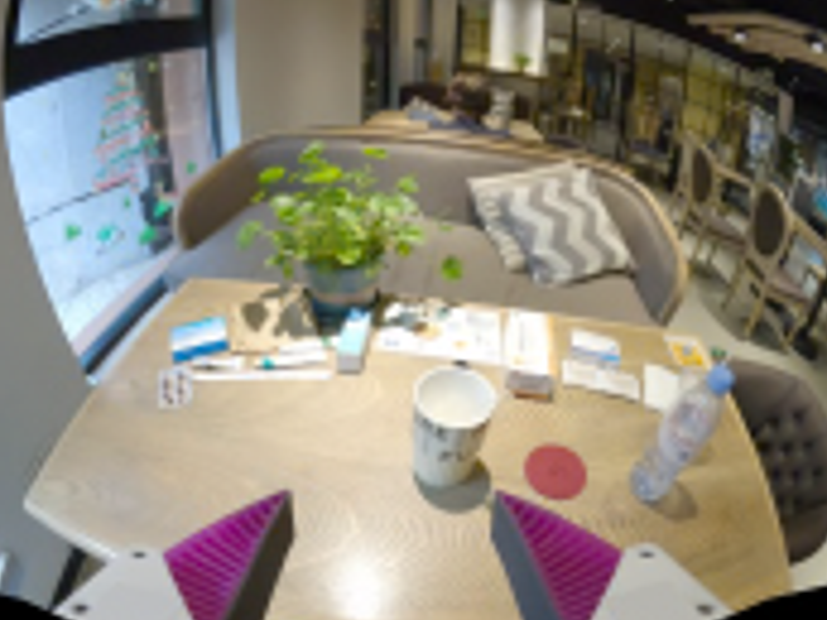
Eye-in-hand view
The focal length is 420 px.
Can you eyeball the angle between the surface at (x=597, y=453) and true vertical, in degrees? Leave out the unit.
90
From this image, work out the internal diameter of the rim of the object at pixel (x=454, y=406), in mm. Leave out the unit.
85
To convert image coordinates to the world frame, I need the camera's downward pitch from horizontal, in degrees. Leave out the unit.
35
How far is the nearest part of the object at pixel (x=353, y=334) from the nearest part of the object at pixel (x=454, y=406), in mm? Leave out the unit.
167
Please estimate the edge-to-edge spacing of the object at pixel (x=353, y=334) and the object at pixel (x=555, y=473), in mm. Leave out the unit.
280
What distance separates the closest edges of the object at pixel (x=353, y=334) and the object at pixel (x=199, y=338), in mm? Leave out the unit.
196
